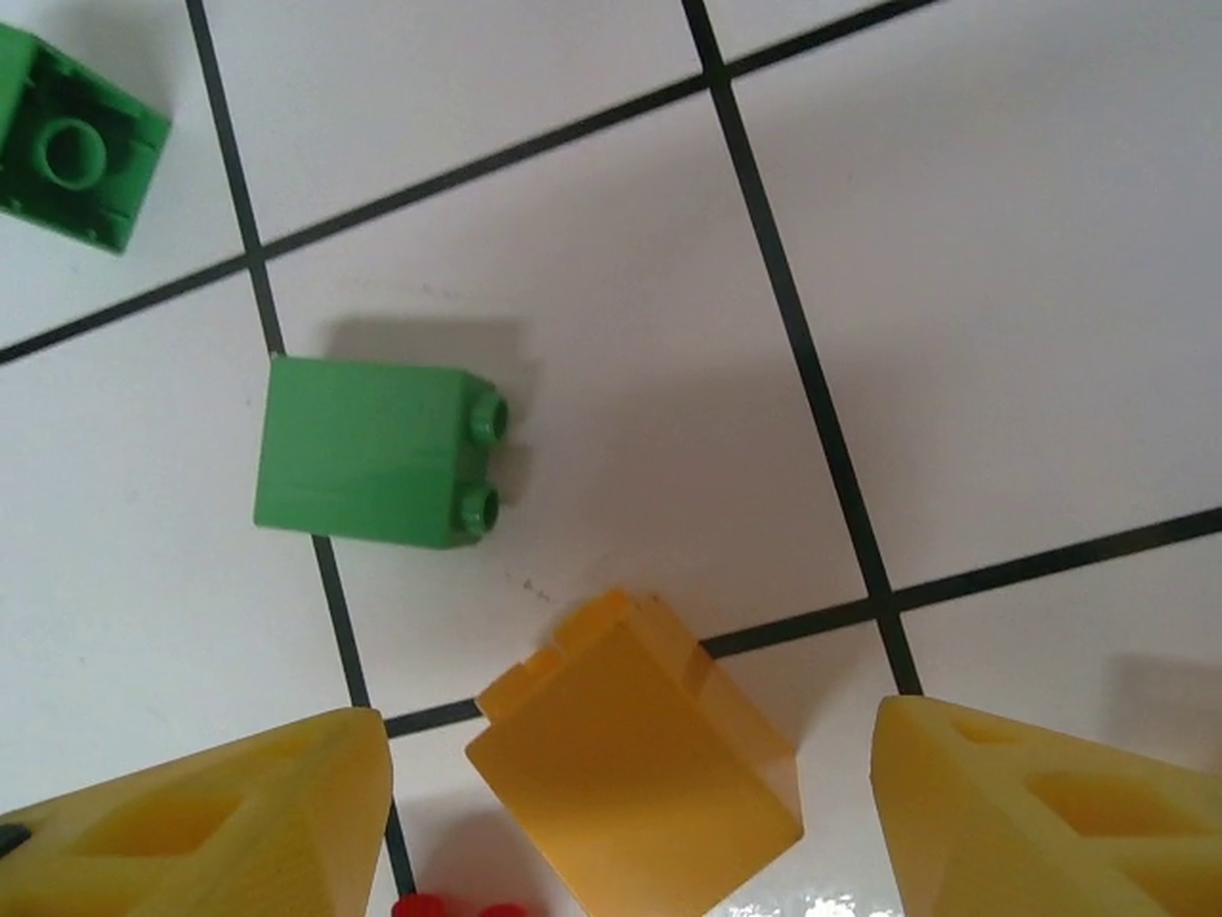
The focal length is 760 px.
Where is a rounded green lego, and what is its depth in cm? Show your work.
Position in the image: (69, 148)
Edges: (69, 117), (69, 190)
Size in the image = 190 - 117 = 73 px
True size ≈ 1.4 cm
Distance from the camera = focal length * true size / size in the image = 760 * 1.4 / 73 = 14.6 cm
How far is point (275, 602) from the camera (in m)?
0.152
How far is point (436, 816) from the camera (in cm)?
14.3
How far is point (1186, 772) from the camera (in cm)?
6.8
